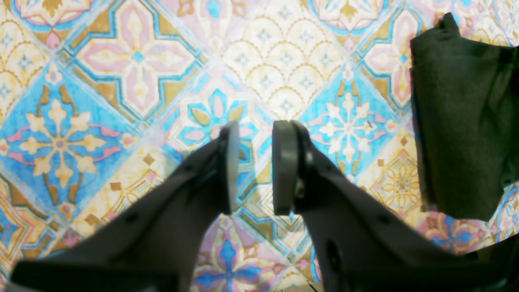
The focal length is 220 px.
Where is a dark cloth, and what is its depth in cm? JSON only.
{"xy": [465, 69], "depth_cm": 21.0}
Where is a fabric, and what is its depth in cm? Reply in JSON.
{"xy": [138, 72], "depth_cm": 17.7}
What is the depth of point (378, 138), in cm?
22.3
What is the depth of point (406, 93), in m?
0.224
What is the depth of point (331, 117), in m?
0.212
